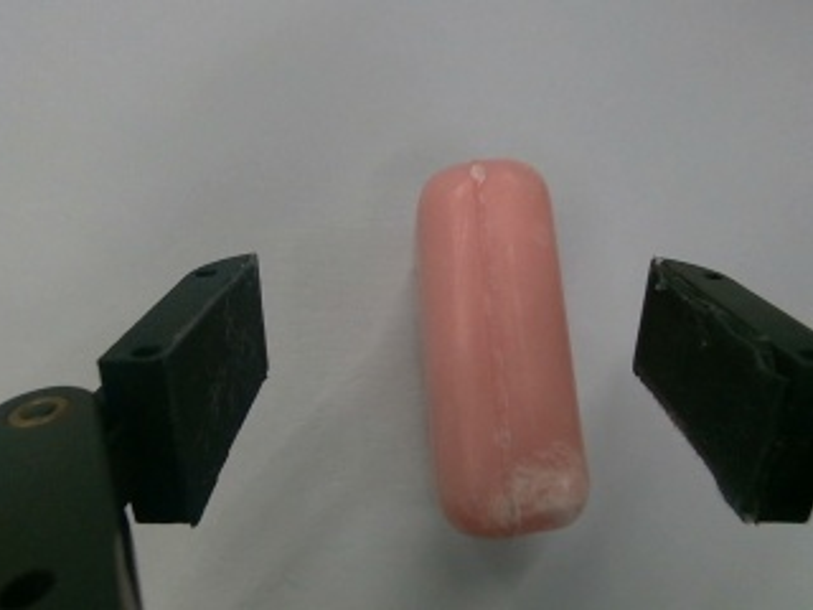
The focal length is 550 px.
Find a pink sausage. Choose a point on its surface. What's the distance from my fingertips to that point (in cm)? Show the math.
Where the fingertips would meet: at (441, 281), depth ≈ 10.8 cm
Pink sausage: at (499, 364), depth ≈ 10.8 cm
Ahead = object depth - fingertip depth = 10.8 - 10.8 = 0.0 cm
Right of the fingertips ≈ 1.1 cm
Down from the fingertips ≈ 1.6 cm
Distance = √(ahead² + right² + down²) = √(0.0² + 1.1² + 1.6²) = 1.9 cm
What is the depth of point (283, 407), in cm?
15.7
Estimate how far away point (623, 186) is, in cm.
17.5
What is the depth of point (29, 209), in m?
0.17
